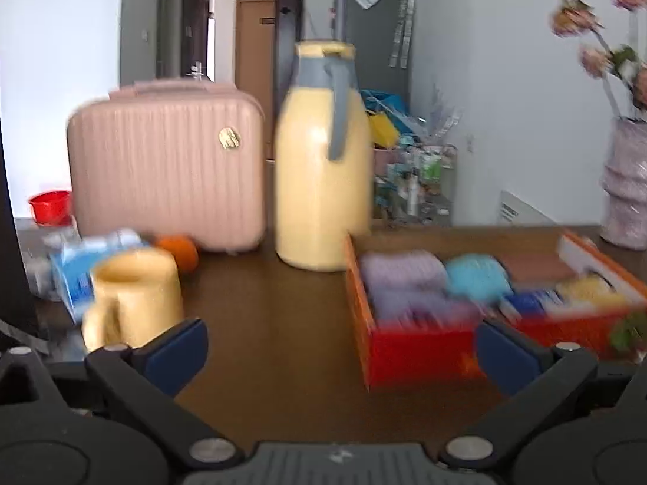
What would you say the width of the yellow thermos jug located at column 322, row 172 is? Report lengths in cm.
around 13.8 centimeters
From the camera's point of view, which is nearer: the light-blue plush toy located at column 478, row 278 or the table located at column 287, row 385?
the table
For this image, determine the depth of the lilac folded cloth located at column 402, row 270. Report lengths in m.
around 0.526 meters
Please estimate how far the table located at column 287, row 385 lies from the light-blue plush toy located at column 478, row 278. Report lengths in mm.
around 274 millimeters
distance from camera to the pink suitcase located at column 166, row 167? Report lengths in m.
around 0.585 meters
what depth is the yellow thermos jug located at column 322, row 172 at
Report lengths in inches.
around 22.7 inches
